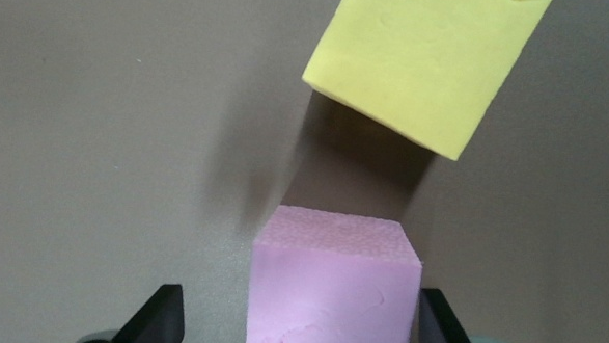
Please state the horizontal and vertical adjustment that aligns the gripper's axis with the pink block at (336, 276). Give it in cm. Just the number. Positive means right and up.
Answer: +1.4, +2.2
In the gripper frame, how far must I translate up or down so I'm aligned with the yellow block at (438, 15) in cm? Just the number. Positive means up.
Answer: +11.0
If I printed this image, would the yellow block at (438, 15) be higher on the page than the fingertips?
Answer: yes
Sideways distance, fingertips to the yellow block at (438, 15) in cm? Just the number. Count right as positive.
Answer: +4.6
